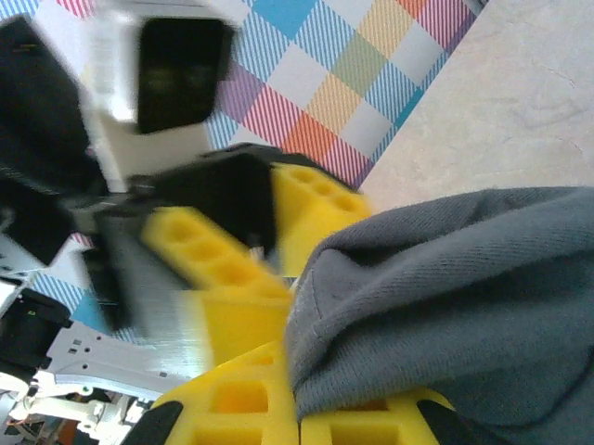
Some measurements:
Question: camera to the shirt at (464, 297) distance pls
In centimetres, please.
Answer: Approx. 7.0cm

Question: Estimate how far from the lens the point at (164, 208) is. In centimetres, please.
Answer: Approx. 12.8cm

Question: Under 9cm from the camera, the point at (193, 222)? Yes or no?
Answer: No

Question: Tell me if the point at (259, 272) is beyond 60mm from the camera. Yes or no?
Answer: Yes

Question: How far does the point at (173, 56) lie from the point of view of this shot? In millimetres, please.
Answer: Approx. 126mm

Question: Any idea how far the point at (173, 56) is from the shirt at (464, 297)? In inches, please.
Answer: Approx. 4.7in

